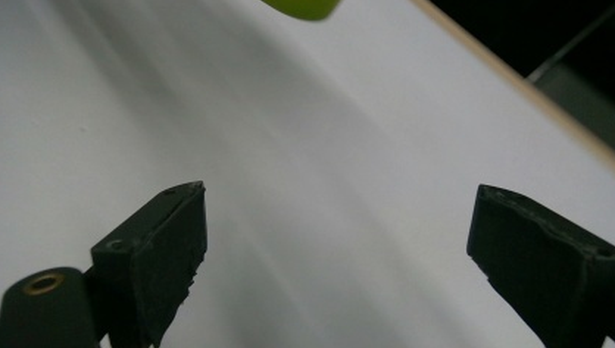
Which one is farther, camera-wise: point (611, 182) or point (402, 247)? Format: JSON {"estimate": "point (611, 182)"}
Please estimate how far point (430, 329) lies from point (200, 28). Give it in cm. Format: JSON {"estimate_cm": 24}
How far does point (576, 43) lie from the point of view of this shot in cm? Format: JSON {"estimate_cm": 127}
How distant is point (611, 182) from point (281, 25) in cm? Format: JSON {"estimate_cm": 33}
